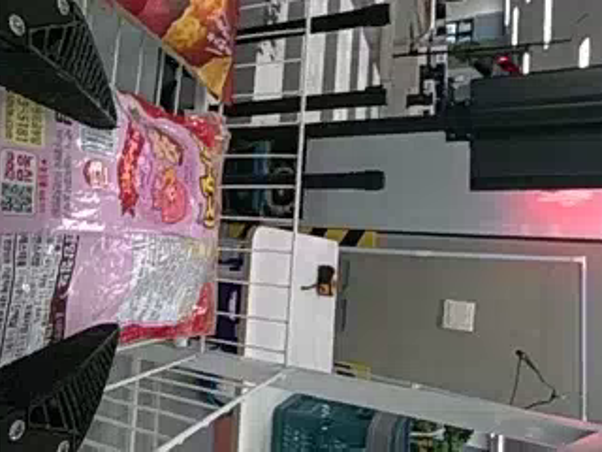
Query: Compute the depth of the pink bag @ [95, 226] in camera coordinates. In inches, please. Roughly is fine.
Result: 8in.
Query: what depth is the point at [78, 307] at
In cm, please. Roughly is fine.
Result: 19cm.
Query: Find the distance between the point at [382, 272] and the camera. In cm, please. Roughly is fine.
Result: 192cm.
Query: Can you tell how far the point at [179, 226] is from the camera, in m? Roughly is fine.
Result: 0.26m.
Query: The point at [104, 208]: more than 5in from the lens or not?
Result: Yep.
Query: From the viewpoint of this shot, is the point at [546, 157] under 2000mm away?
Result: Yep.
